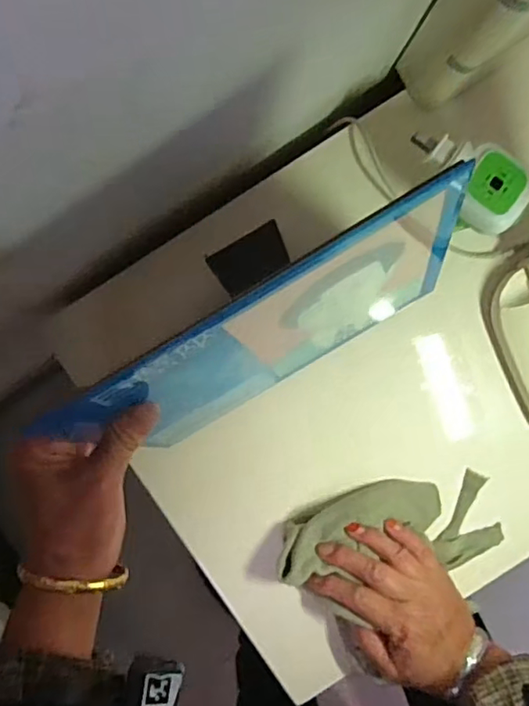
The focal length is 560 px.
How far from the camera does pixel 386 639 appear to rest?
0.442 m

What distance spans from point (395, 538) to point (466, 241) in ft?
0.836

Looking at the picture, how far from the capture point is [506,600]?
3.809 ft

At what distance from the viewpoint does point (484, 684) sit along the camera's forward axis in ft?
1.323

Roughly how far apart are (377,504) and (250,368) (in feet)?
0.614

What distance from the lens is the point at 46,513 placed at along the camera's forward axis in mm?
293

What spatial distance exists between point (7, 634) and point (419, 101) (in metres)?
0.464

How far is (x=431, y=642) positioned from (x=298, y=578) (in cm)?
11.1

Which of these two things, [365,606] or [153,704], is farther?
[365,606]

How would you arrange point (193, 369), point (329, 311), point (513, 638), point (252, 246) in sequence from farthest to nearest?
1. point (513, 638)
2. point (252, 246)
3. point (329, 311)
4. point (193, 369)

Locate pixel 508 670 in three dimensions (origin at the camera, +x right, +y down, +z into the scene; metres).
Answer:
(0.176, 0.229, 0.403)

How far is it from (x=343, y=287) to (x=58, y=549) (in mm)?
209

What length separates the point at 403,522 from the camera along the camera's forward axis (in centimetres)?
46.7

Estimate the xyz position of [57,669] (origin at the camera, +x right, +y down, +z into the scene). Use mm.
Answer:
(-101, 154, 272)

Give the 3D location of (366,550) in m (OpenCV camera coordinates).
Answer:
(0.084, 0.162, 0.459)

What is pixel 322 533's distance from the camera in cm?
45.9

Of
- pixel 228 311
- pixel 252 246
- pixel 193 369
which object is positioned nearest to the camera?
pixel 228 311

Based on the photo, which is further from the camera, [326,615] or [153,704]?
[326,615]

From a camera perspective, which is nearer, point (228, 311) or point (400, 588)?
point (228, 311)

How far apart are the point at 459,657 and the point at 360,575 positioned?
9.9cm

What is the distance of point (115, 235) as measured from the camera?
16.29 inches

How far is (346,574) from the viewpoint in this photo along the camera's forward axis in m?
0.447

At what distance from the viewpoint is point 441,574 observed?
461 millimetres
